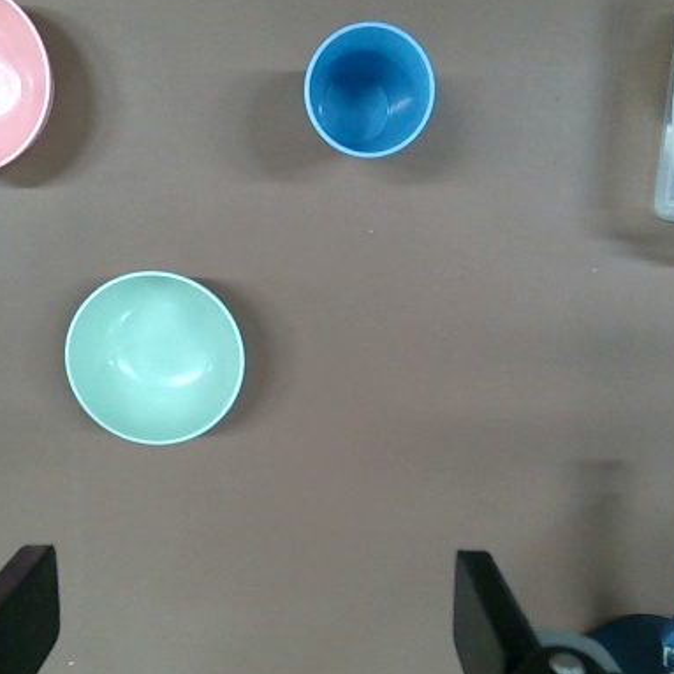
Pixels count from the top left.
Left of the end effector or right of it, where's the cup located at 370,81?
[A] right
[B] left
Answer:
A
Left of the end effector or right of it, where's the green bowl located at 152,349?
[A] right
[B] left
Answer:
B
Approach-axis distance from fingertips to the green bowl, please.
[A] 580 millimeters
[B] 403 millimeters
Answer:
B
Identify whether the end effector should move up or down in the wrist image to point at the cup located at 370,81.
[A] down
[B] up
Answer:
B
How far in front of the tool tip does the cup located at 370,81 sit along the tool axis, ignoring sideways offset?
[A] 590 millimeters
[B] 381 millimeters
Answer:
B
